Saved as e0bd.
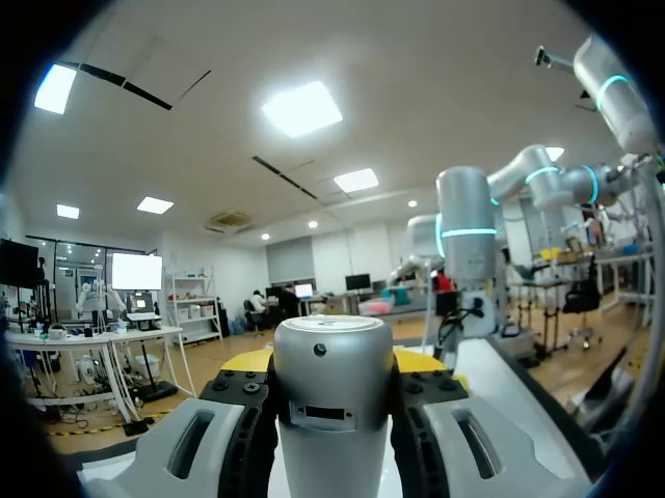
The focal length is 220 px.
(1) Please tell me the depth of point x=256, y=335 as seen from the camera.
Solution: 4.78 m
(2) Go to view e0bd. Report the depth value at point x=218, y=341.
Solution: 4.01 m
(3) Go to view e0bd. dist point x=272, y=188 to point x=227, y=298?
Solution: 3.34 m
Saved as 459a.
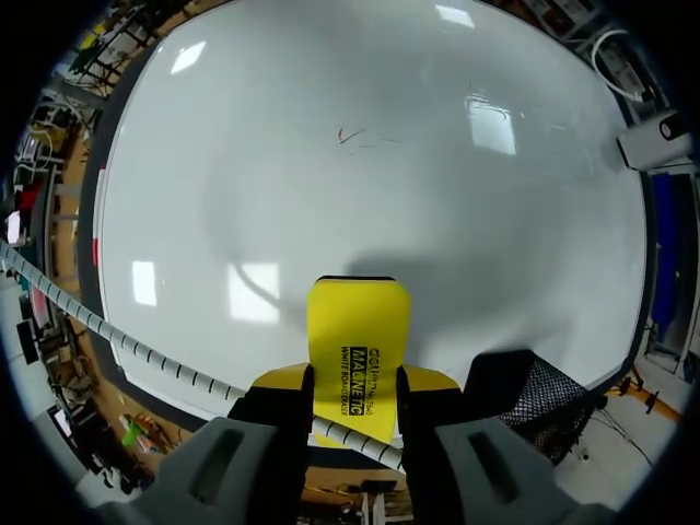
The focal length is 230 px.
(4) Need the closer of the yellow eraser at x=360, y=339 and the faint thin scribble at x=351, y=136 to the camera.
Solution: the yellow eraser
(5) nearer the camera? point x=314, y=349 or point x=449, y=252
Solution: point x=314, y=349
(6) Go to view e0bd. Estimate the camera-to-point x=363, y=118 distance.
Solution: 2.00 m
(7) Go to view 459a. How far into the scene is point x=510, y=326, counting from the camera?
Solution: 0.16 m
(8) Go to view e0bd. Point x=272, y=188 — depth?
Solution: 3.28 m
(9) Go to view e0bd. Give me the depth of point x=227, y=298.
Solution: 5.08 m
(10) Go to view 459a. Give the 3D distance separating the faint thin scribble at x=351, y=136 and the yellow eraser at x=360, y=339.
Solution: 0.14 m
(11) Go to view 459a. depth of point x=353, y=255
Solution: 0.16 m
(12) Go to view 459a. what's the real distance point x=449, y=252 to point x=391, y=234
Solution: 0.04 m
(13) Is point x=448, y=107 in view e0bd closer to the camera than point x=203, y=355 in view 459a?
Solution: no
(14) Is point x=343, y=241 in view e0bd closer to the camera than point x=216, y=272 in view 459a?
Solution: no
